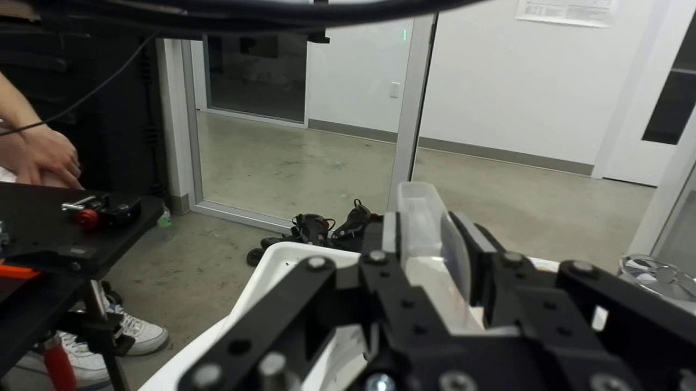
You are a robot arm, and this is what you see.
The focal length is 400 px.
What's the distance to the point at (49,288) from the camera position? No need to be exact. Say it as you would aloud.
Thirty-seven centimetres
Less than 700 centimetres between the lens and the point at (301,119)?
Yes
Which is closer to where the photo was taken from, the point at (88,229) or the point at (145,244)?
The point at (88,229)
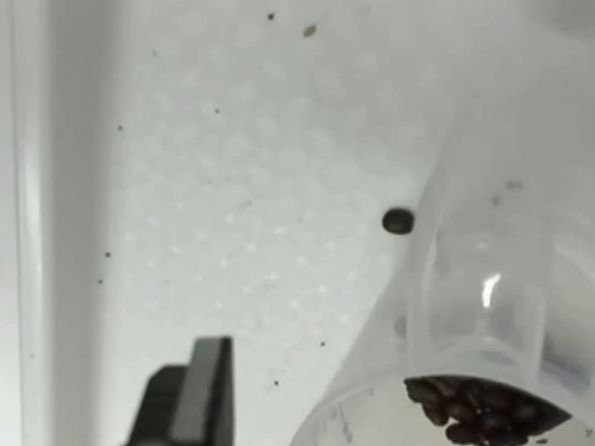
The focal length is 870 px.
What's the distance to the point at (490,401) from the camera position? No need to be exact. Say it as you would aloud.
Twenty-five centimetres
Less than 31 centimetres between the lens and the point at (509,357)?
Yes
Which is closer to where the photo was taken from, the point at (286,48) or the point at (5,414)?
The point at (286,48)
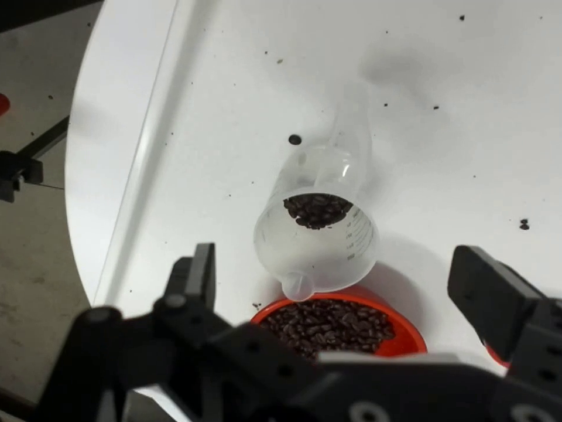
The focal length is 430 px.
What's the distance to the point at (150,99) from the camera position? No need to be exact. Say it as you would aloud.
Thirty-one centimetres
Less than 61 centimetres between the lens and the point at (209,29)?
Yes
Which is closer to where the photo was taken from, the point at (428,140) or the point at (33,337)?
The point at (428,140)
